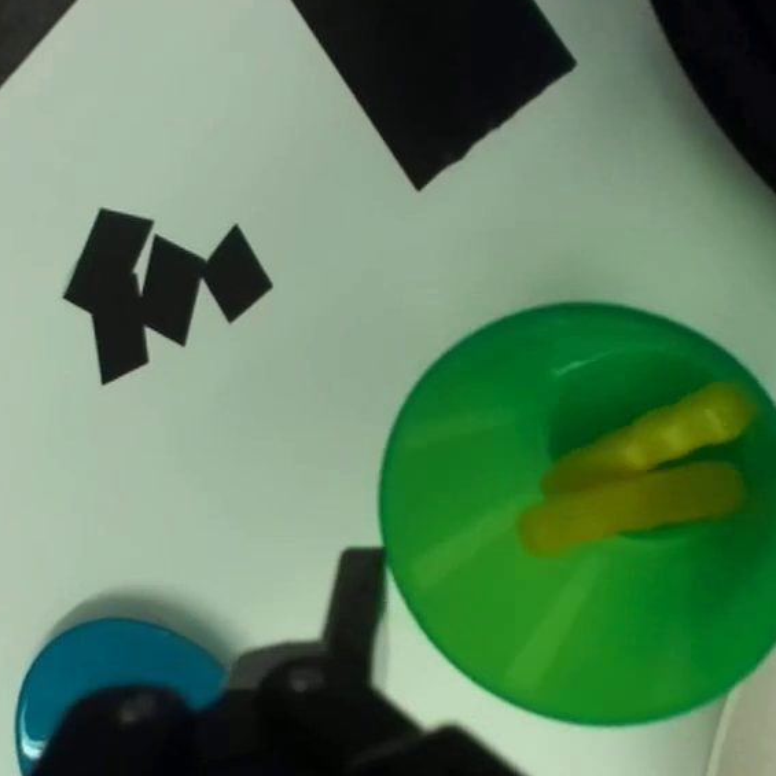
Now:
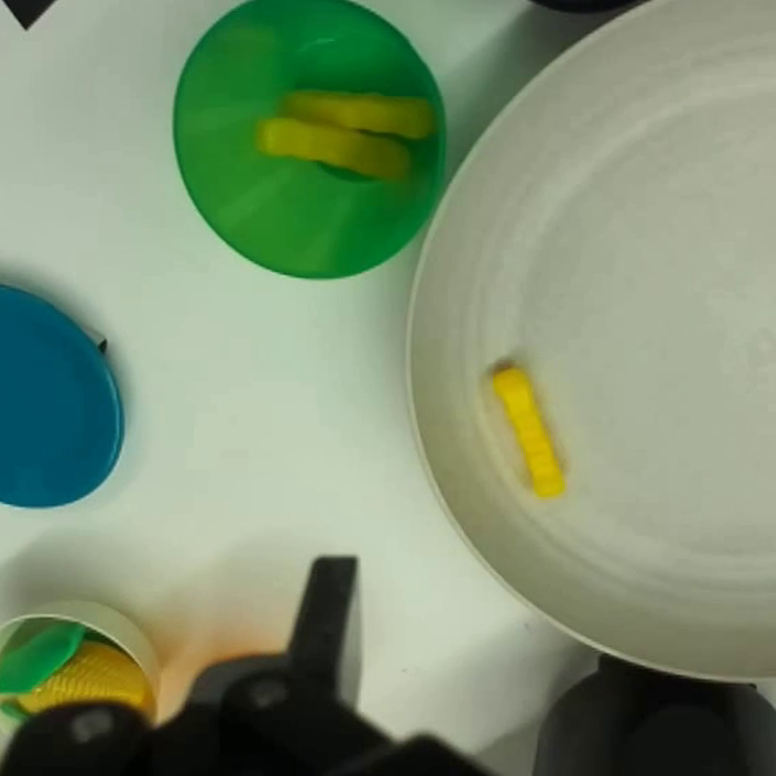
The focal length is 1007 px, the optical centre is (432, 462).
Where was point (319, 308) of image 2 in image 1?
hidden
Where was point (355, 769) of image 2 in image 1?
on the gripper
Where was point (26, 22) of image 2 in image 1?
[232, 313]
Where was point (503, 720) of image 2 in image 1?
out of view
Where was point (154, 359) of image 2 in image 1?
hidden
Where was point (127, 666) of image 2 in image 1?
out of view
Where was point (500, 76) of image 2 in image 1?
out of view
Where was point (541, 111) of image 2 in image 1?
out of view
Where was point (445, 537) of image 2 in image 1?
out of view
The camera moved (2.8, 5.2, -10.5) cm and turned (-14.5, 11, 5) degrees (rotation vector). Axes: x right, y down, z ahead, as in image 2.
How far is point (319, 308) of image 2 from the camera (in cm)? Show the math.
Same point in image 1: hidden, so can't triangulate
Estimated depth ≈ 38.1 cm
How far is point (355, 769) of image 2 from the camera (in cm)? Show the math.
Same point in image 1: it moves with the camera, so can't triangulate
Estimated depth ≈ 9.5 cm
